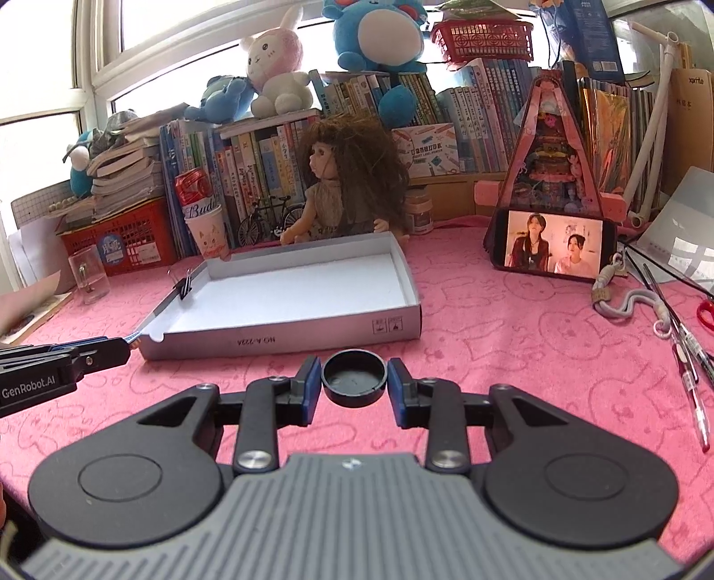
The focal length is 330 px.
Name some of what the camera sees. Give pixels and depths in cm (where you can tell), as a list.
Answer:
- box [311,342]: 29.9 cm
- pens [687,375]
- round black cap [354,376]: 14.2 cm
- binder clip [184,286]: 42.0 cm

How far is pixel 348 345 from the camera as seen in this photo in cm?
30.1

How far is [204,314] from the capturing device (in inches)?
15.63

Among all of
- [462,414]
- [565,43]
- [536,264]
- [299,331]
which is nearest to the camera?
[462,414]

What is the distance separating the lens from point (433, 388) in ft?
0.30

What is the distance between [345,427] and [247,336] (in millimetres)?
130

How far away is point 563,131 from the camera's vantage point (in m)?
0.32

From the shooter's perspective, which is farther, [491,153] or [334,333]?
[491,153]

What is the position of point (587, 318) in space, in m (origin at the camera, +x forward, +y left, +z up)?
(0.270, -0.232, -0.034)

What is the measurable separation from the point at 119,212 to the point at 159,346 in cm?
49.0

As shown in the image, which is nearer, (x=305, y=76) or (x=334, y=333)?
(x=334, y=333)

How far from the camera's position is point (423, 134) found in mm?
553

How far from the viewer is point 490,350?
0.860 feet

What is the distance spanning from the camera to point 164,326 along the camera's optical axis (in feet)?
1.17

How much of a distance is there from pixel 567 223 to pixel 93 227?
0.94m

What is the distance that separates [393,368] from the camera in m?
0.12

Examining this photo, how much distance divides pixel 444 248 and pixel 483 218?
137 millimetres

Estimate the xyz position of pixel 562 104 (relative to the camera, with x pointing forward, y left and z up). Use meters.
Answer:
(0.299, -0.252, 0.217)
